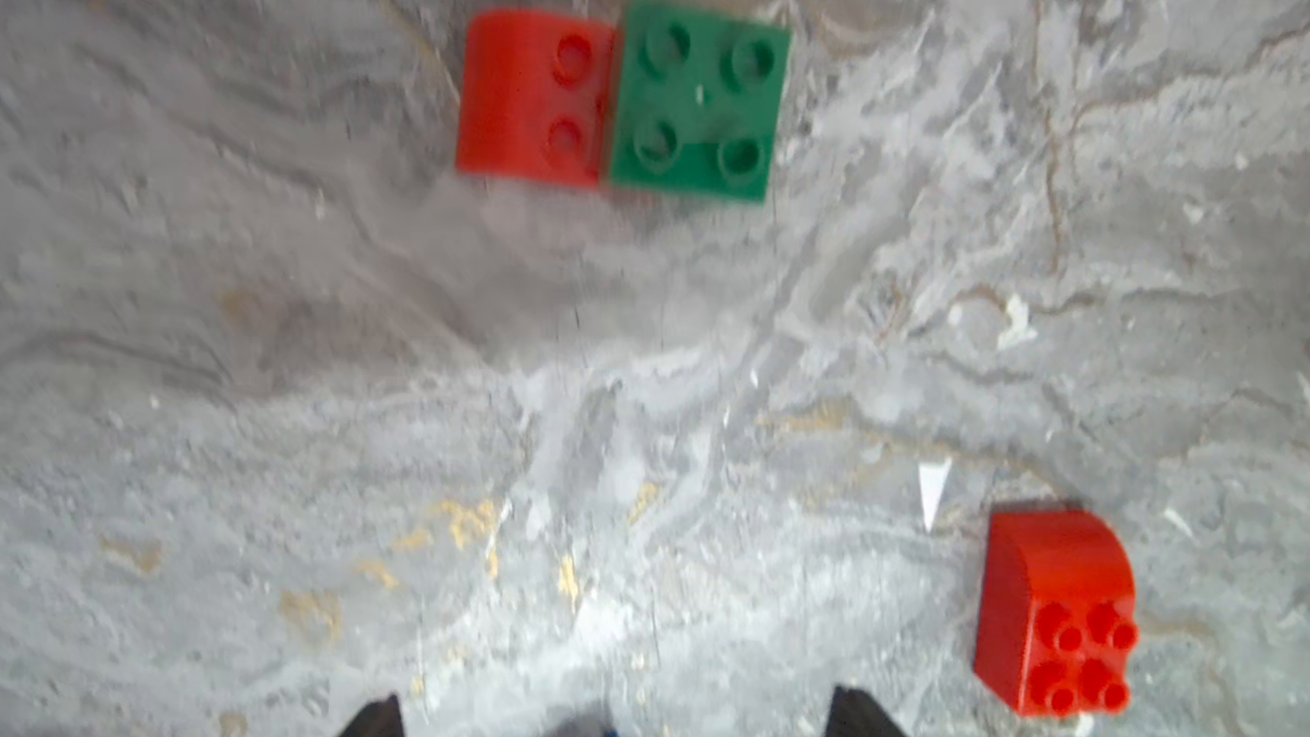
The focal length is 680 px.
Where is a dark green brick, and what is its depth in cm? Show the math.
Location: (704, 66)
Opposite edges: (614, 89), (778, 114)
Apparent span = sqrt((778 - 614)^2 + (114 - 89)^2) = 166 px
Real span ≈ 3.2 cm
Distance = focal length * real span / apparent span = 680 * 3.2 / 166 = 13.1 cm
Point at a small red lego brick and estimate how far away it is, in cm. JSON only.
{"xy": [1057, 635], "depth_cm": 17.6}
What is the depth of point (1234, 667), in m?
0.213
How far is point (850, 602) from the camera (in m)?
0.189
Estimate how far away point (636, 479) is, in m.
0.175
